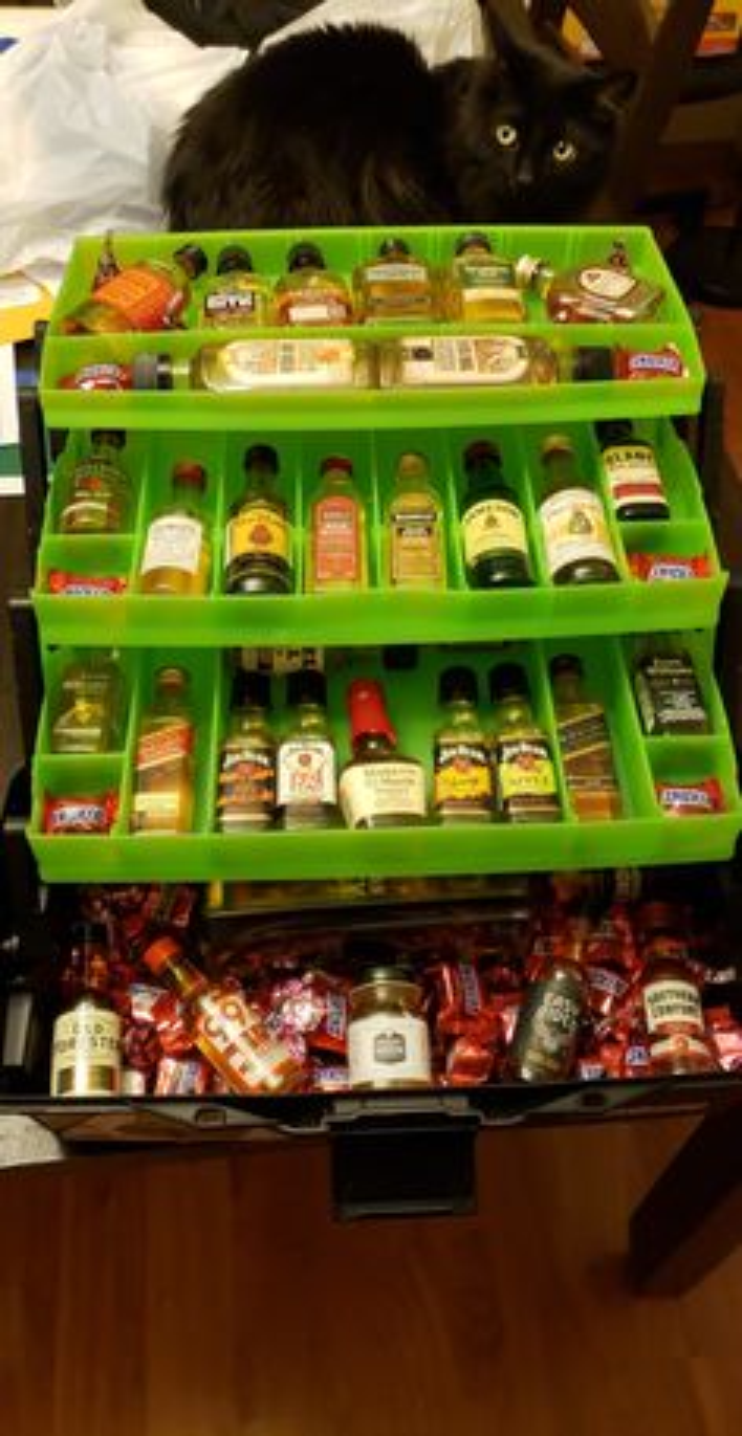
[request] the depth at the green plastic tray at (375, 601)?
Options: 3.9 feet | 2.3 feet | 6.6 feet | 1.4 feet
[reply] 3.9 feet
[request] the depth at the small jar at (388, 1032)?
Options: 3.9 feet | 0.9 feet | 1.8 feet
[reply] 3.9 feet
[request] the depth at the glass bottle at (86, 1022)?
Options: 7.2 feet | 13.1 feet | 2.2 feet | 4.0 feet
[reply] 4.0 feet
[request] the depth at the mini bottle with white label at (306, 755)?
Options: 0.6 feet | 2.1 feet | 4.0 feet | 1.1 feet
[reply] 4.0 feet
